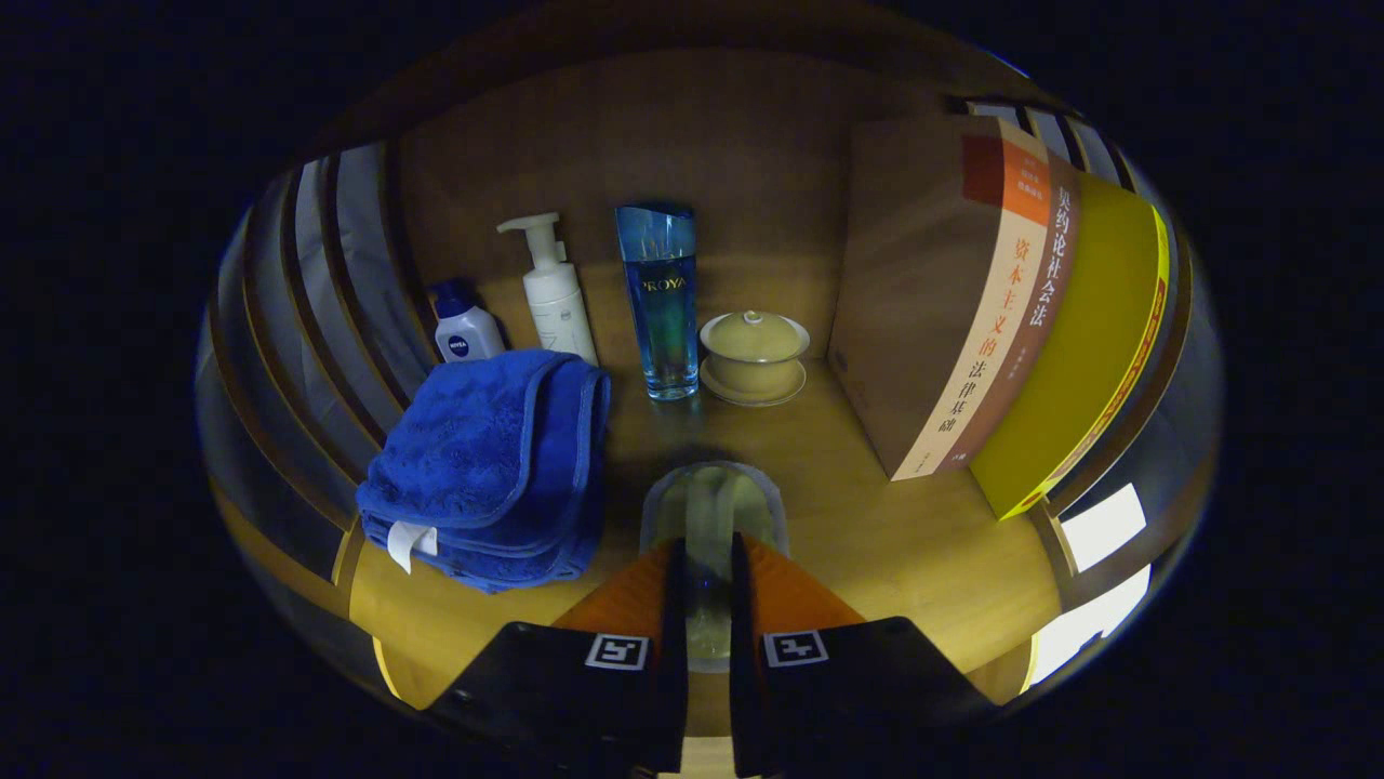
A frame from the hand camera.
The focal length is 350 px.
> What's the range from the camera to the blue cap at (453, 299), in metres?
approximately 0.27 metres
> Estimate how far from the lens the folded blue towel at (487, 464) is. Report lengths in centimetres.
approximately 18 centimetres
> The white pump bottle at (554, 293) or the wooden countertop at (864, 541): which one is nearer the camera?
the wooden countertop
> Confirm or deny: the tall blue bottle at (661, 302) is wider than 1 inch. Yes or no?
yes
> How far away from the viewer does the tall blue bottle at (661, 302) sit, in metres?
approximately 0.25 metres
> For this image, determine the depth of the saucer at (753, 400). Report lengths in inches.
approximately 12 inches
